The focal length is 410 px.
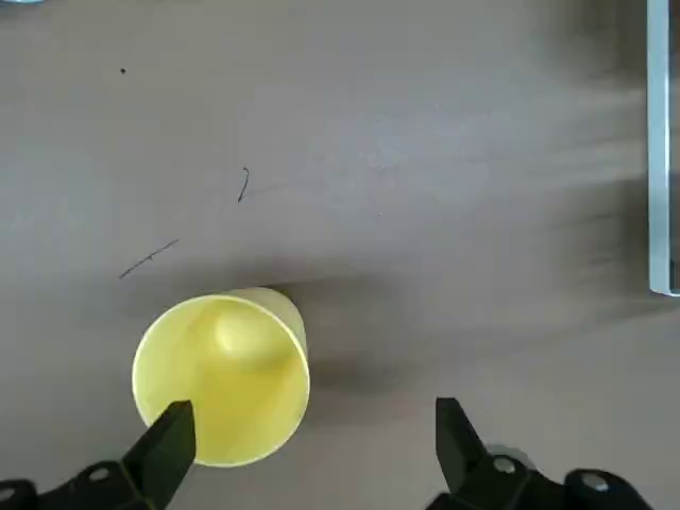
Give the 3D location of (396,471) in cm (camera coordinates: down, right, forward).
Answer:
(13.8, 3.6, 26.3)

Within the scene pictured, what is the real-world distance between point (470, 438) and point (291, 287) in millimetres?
160

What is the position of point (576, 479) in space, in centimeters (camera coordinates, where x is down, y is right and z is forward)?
(4.9, 5.2, 9.0)

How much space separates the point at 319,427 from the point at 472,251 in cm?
14.6

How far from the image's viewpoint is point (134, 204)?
249mm

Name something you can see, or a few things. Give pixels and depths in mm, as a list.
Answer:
- yellow cup [221,373]: 239 mm

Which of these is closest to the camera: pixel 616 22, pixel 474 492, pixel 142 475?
pixel 474 492

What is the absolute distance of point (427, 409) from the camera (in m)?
0.258

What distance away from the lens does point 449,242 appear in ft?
0.814

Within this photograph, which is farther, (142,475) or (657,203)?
(657,203)

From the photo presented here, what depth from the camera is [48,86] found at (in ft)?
0.797

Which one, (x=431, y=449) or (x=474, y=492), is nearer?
(x=474, y=492)

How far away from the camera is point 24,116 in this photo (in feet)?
0.803

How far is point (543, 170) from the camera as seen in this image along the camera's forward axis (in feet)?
0.798

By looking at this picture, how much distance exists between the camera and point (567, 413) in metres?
0.257

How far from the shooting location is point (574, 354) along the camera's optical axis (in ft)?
0.831

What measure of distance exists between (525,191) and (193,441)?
217mm

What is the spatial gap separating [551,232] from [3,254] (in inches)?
13.23
